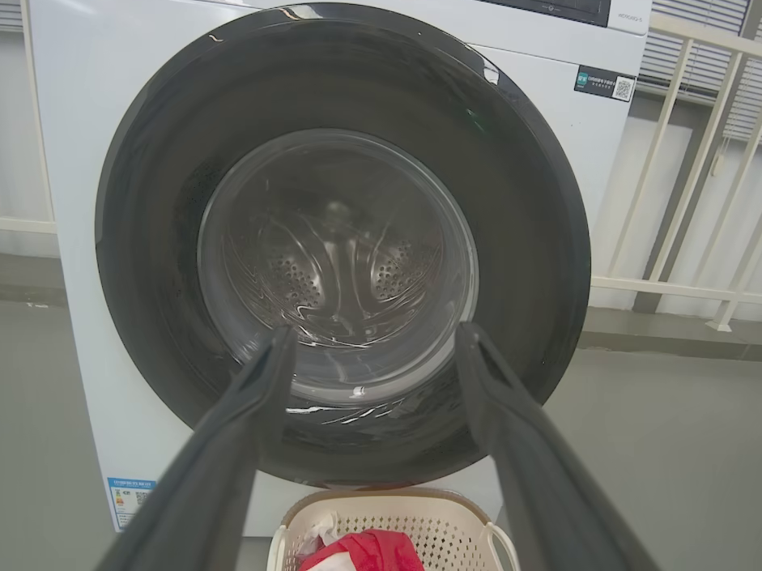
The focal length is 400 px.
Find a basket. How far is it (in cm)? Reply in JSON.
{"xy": [452, 531], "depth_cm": 61.3}
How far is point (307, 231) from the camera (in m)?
0.495
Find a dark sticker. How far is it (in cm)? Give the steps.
Location: (606, 83)
Edge pixels: (577, 77), (633, 89)
Apparent span = sqrt((633 - 577)^2 + (89 - 77)^2) = 57 px
True span ≈ 5.9 cm
Distance from the camera = focal length * true span / apparent span = 400 * 5.9 / 57 = 41.4 cm
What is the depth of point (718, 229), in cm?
134.7
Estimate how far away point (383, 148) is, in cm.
43.0
